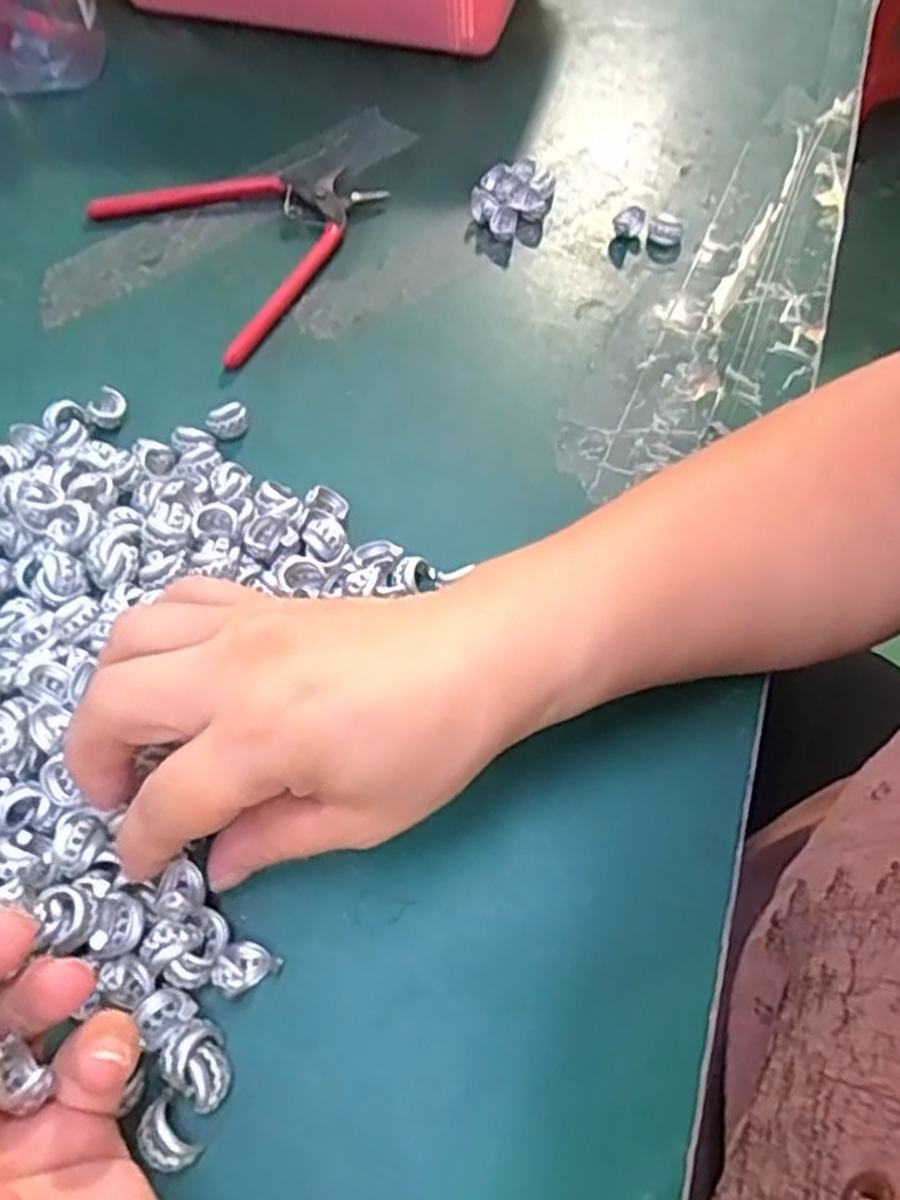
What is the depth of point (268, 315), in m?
0.430
